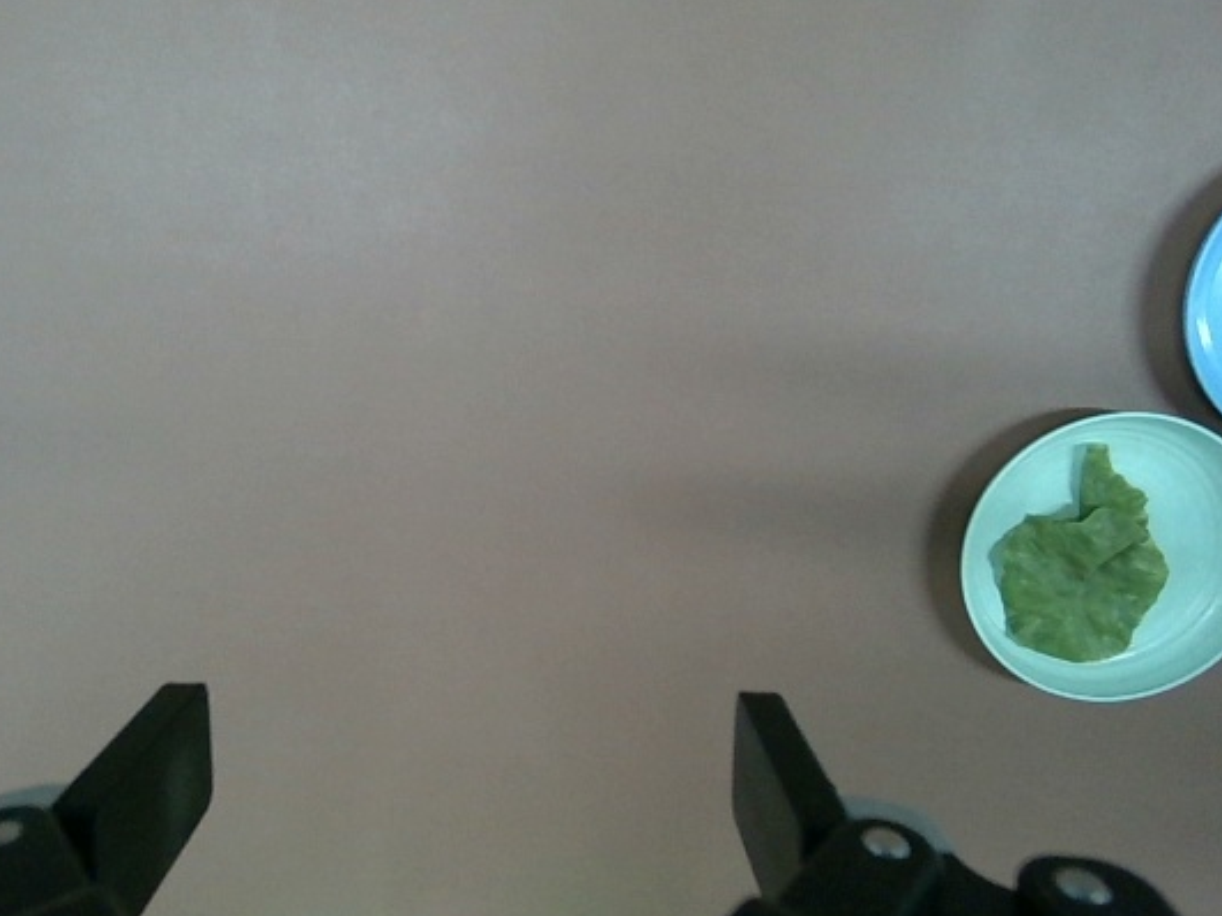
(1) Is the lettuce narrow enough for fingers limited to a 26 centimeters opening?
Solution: yep
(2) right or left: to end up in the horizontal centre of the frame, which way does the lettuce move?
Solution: left
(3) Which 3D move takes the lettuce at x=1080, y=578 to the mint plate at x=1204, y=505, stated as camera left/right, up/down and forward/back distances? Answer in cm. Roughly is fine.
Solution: 8 centimeters to the right, 5 centimeters up and 1 centimeter back
